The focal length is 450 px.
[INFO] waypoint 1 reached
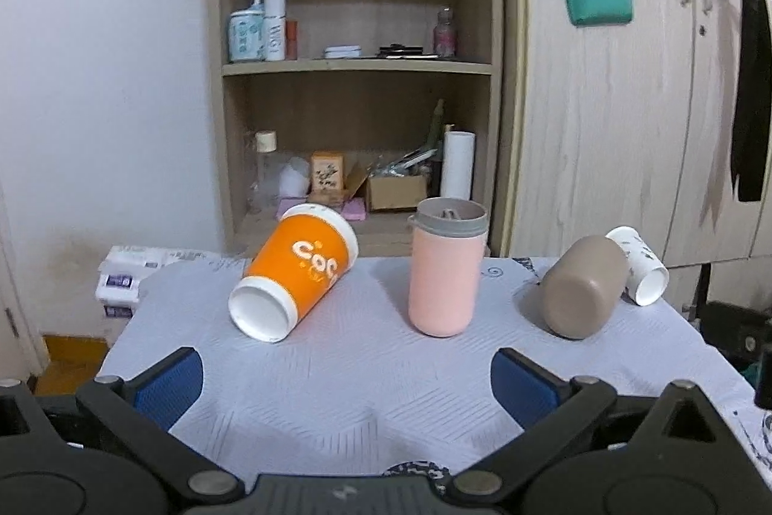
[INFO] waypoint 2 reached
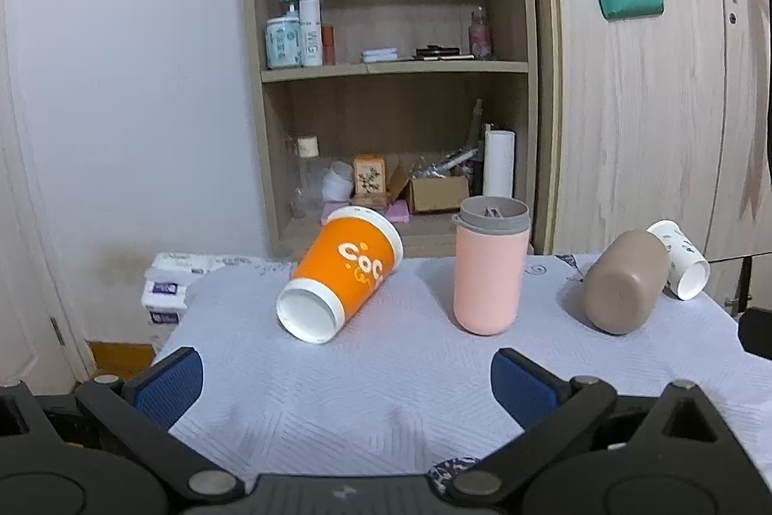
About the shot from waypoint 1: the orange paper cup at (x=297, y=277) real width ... 0.07 m
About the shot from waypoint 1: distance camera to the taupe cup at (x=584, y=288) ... 0.36 m
